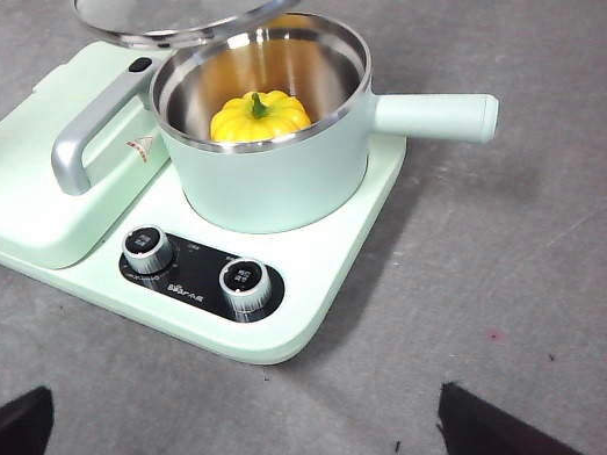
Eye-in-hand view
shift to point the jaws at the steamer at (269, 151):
0.6 inches right; 1.0 inches up
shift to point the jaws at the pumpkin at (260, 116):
0.5 inches right; 1.7 inches up
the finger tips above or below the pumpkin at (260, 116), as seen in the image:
below
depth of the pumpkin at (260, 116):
15.4 inches
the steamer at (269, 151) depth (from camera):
13.1 inches
